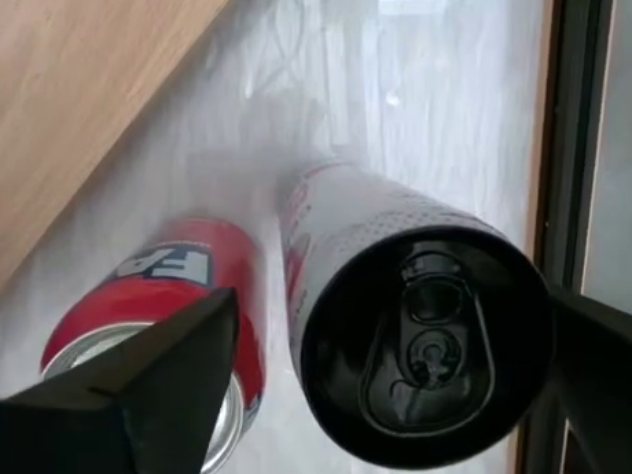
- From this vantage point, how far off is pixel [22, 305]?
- roughly 23.9 cm
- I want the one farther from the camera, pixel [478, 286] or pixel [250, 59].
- pixel [250, 59]
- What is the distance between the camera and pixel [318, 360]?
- roughly 9.1 cm
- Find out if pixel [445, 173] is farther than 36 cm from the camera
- no
